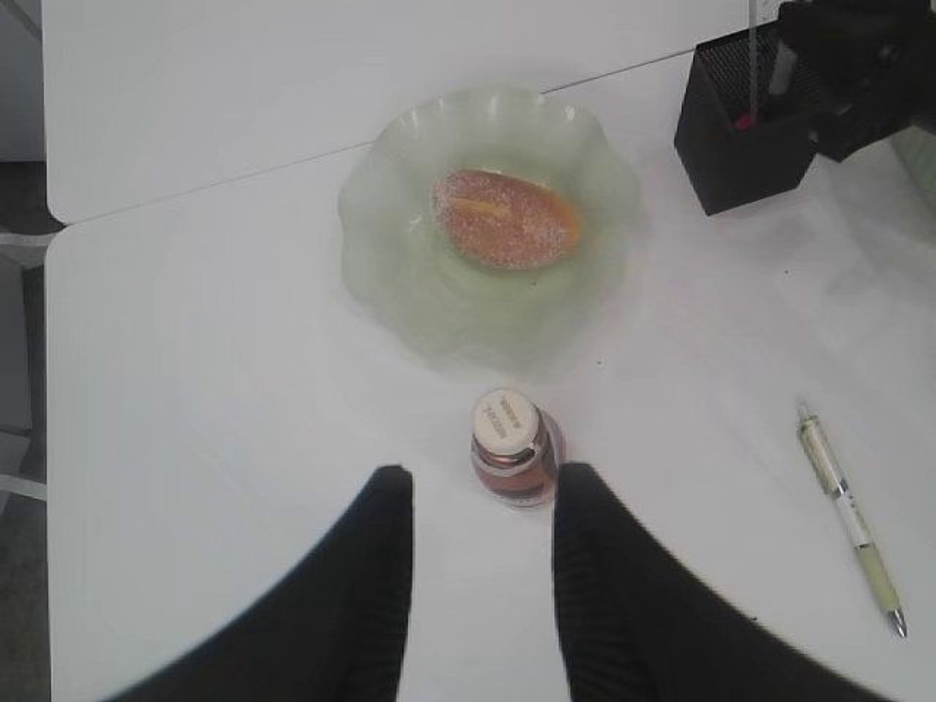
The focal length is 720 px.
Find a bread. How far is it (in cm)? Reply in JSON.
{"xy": [502, 220], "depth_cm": 50.3}
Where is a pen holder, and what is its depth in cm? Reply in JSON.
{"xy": [739, 164], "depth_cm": 48.4}
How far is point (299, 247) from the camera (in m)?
0.59
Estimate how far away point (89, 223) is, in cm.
62.9
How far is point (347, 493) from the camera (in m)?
0.52
